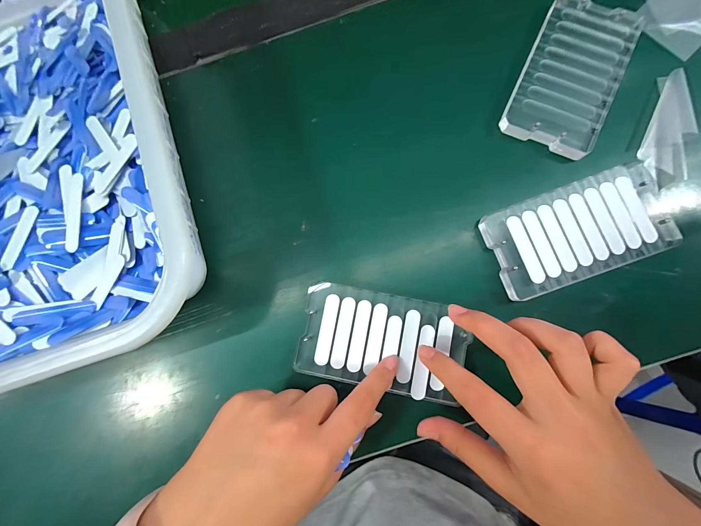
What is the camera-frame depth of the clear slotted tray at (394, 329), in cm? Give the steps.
Edge pixels: (305, 325), (466, 356)
Real size across the view ~ 12.0 cm
Size in pixels = sqrt((466 - 305)**2 + (356 - 325)**2) = 164 px
Focal length ~ 300 px
Depth = focal length * real size / size in pixels = 300 * 12.0 / 164 = 22.0 cm
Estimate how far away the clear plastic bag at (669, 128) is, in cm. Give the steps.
Edge pixels: (658, 78), (681, 182)
Real size across the view ~ 8.1 cm
Size in pixels = sqrt((681 - 658)**2 + (182 - 78)**2) = 107 px
Depth = focal length * real size / size in pixels = 300 * 8.1 / 107 = 22.7 cm
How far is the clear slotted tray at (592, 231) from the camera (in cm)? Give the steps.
Edge pixels: (486, 247), (656, 185)
Real size across the view ~ 13.4 cm
Size in pixels = sqrt((656 - 486)**2 + (247 - 185)**2) = 181 px
Depth = focal length * real size / size in pixels = 300 * 13.4 / 181 = 22.2 cm
